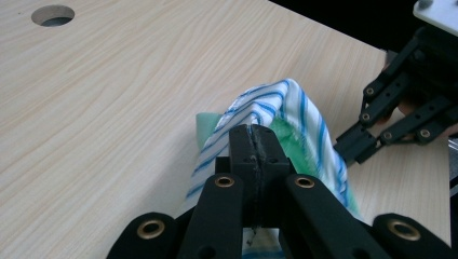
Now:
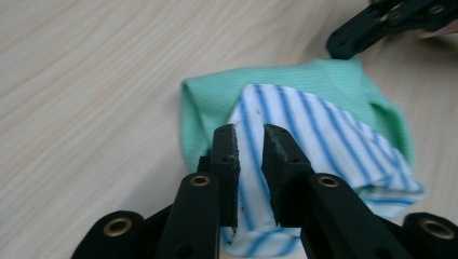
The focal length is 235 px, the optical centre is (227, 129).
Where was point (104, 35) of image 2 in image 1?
[99, 107]
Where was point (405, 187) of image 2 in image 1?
hidden
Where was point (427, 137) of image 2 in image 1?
[368, 182]
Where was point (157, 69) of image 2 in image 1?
[142, 135]
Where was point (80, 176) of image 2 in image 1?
[74, 233]
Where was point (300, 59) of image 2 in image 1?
hidden
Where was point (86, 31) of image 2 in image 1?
[84, 105]
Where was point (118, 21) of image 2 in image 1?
[111, 95]
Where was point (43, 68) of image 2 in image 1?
[46, 138]
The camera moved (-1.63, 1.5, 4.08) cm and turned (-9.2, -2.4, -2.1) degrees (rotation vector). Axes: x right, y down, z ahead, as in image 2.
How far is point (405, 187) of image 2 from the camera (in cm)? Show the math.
Same point in image 1: hidden, so can't triangulate
Depth by eye: about 11.5 cm
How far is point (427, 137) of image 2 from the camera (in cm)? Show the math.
Same point in image 1: (368, 182)
Lens distortion: small
Corrected for the turn = (368, 182) rotated by (9.2, 2.4, 2.1) degrees = (377, 150)
Disparity in x = 377 - 427 = -50 px
Pixels from centre = 377 - 227 = 150 px
Depth = (focal length * move right - pixels from centre * move ahead) / disparity = (235 * (-1.63) - 150 * 4.08) / (-50) = (-383.05 - 612) / (-50) = -995.05 / (-50) = 19.9 cm
